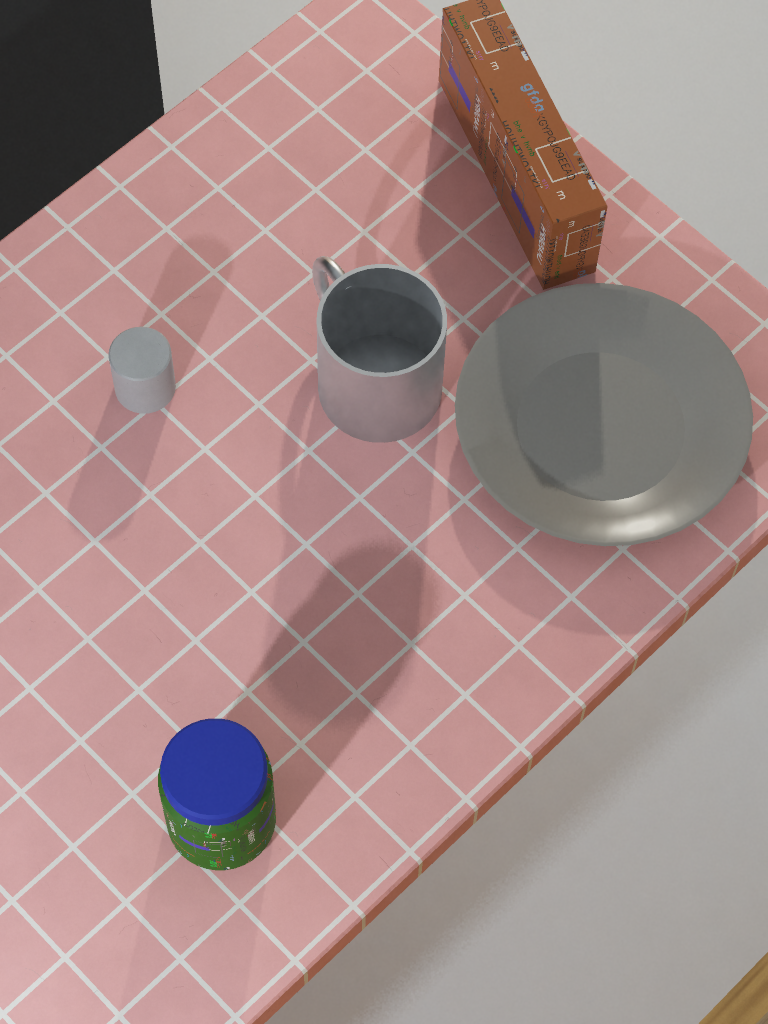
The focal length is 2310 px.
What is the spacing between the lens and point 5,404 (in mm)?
1563

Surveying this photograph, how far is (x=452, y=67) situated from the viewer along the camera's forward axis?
5.367ft

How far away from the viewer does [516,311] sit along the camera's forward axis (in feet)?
5.158

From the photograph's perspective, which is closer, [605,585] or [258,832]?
[258,832]

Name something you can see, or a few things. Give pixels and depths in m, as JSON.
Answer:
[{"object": "mug", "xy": [378, 339], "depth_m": 1.584}, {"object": "box", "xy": [521, 141], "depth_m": 1.559}]

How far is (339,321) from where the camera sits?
1.547 meters

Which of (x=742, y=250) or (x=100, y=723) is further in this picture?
(x=742, y=250)

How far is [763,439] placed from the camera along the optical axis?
5.115 feet

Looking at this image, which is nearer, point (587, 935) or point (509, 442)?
point (509, 442)

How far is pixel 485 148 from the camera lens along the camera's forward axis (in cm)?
162.5

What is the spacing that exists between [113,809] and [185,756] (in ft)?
0.365

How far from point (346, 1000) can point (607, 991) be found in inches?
9.15

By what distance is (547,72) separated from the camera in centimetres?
249.2

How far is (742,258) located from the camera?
2.393m

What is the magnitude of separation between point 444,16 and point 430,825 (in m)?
0.568

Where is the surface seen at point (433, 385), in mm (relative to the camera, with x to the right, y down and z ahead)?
(33, -83, 1519)

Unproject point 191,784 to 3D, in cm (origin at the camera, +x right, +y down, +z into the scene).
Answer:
(-11.2, 15.8, 134.3)

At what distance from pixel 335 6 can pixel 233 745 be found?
0.626 metres
